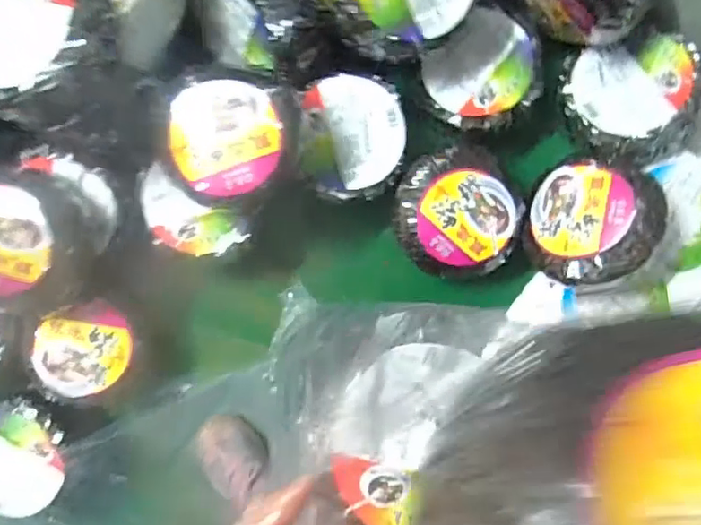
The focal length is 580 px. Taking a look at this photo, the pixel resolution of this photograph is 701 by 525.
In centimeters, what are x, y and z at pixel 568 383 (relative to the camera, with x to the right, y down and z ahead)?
(8.0, 4.5, 21.4)

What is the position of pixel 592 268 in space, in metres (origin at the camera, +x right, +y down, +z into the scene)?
(0.320, 0.008, 0.771)

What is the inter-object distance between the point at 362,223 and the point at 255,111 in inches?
10.07

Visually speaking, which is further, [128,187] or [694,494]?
[128,187]

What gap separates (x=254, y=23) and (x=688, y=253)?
2.295 feet

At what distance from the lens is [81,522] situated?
87.4 centimetres

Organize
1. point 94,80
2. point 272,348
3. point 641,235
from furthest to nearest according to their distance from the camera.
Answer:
point 272,348
point 641,235
point 94,80

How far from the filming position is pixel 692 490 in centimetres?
17.7

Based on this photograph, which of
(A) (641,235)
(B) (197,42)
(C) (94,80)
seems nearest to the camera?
(C) (94,80)

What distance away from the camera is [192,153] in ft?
2.29

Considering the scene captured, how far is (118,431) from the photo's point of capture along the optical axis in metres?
0.87

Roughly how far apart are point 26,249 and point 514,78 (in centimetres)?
68.3

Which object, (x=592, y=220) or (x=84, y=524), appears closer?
(x=592, y=220)

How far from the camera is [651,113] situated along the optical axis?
785 mm

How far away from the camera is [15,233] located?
0.72 meters

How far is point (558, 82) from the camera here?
84.2 centimetres

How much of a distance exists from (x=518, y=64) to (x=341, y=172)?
29.2 cm

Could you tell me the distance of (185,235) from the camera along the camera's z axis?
80.3cm

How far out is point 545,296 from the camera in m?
0.88

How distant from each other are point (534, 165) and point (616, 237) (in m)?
0.20

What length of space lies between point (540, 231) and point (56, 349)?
697 millimetres

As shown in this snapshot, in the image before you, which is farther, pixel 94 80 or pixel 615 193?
pixel 615 193

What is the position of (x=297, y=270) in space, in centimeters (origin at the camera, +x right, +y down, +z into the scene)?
(-8.1, 1.2, 88.3)
